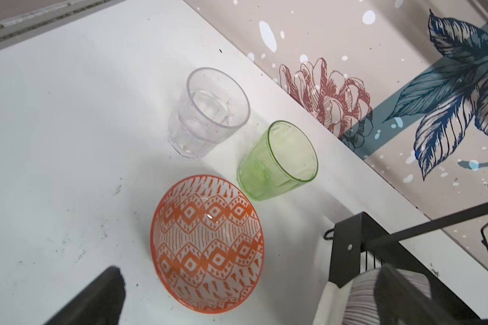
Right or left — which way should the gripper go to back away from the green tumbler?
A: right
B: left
B
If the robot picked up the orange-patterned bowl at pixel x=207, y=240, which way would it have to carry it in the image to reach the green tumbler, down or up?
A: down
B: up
B
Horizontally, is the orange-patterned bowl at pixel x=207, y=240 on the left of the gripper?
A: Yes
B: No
A
